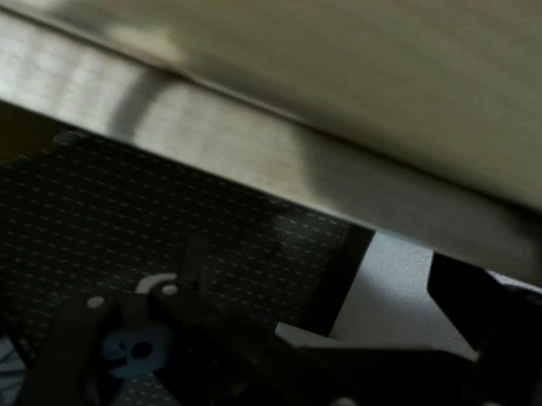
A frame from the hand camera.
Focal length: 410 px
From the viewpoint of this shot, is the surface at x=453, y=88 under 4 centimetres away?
No.
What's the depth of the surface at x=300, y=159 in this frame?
9.7 centimetres.
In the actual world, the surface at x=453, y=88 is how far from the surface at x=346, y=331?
76.9 centimetres.
